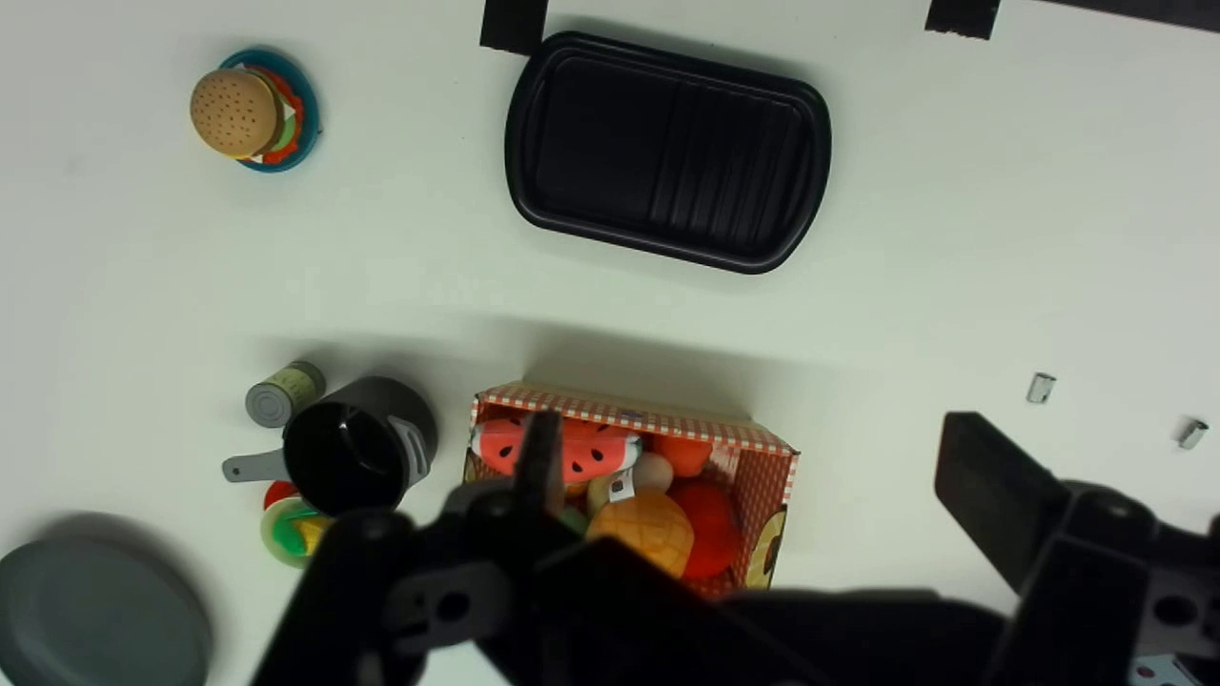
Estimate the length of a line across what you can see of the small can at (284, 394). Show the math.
True size ≈ 7.0 cm
Opposite edges: (250, 417), (319, 371)
Size in the image = √((319 - 250)² + (417 - 371)²) = 83 px
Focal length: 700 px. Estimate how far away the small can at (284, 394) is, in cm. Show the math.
Distance from the camera = focal length × true size / size in the image = 700 × 7.0 / 83 = 59.0 cm
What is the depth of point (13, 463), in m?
0.717
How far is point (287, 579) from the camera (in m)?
0.732
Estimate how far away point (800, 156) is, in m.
0.559
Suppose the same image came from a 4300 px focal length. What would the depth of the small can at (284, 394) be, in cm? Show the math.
Distance from the camera = focal length × true size / size in the image = 4300 × 7.0 / 83 = 362.7 cm
